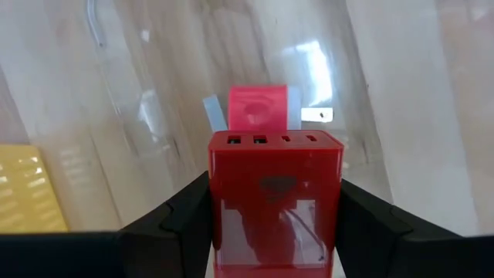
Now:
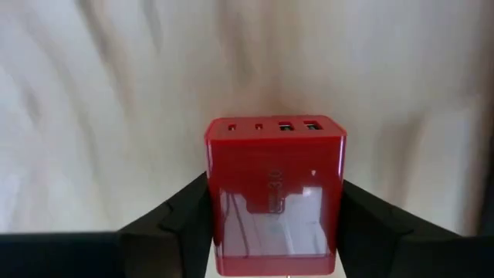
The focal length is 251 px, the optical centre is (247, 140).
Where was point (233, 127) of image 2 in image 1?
moved
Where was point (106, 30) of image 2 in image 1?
out of view
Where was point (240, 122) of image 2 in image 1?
moved
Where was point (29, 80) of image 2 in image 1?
out of view
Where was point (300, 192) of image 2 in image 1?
moved
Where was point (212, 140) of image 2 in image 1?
moved
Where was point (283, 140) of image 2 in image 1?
moved
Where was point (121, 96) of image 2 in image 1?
out of view
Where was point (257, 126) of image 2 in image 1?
moved
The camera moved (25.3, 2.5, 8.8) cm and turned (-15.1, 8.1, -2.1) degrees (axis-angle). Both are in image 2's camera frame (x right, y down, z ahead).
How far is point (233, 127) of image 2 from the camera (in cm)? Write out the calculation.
In image 1: it moved, so can't triangulate
Estimated depth ≈ 8.4 cm
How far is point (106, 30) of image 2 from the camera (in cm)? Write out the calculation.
In image 1: out of view, so can't triangulate
Estimated depth ≈ 7.7 cm
